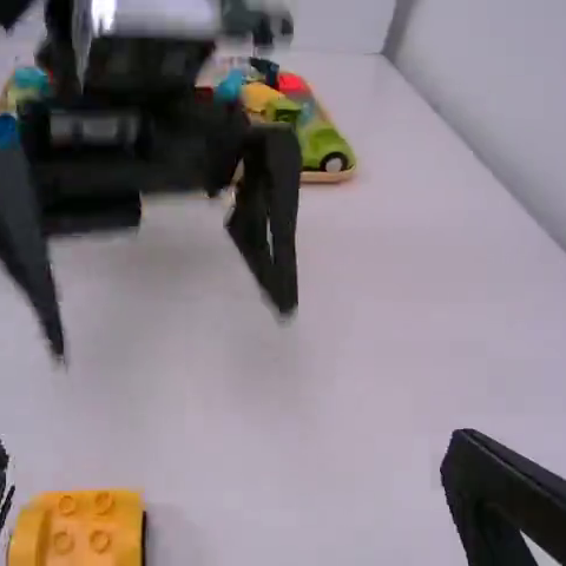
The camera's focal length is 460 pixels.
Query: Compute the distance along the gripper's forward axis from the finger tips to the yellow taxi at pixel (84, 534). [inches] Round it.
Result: 3
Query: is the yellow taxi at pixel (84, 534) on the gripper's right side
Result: Nope
